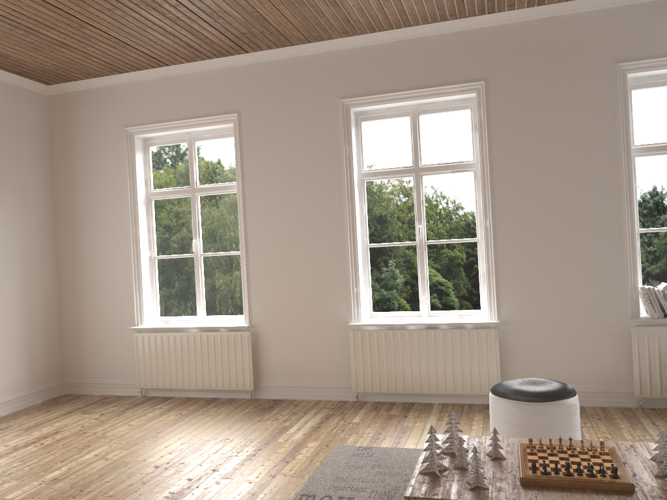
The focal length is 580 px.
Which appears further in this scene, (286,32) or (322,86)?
(322,86)

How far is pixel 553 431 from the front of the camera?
128 inches

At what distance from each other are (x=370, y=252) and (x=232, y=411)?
5.91 feet

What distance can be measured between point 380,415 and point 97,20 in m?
3.66

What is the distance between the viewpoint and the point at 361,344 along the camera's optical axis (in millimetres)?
4870

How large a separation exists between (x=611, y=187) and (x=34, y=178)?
5.17 meters

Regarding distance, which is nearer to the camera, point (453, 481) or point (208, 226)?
point (453, 481)

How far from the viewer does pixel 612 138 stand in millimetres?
4373

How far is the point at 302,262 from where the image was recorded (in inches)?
201

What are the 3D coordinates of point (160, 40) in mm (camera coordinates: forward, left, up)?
(4714, 1411, 1714)

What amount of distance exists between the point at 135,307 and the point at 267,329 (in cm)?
138

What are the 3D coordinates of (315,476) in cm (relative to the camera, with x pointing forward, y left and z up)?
(334, 10, -131)

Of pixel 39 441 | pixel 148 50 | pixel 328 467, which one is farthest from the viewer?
pixel 148 50

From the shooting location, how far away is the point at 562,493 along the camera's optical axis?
228 cm

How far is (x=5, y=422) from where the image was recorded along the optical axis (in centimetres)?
487

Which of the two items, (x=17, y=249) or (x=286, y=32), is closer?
(x=286, y=32)

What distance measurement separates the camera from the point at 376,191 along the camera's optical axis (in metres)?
5.11

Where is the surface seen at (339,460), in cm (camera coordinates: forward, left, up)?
(357, -3, -130)

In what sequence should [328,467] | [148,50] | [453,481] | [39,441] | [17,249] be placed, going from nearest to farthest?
[453,481] → [328,467] → [39,441] → [148,50] → [17,249]

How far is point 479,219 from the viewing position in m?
4.83

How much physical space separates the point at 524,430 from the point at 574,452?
0.67 meters

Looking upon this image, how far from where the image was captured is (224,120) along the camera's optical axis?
531cm

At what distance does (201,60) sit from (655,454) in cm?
458
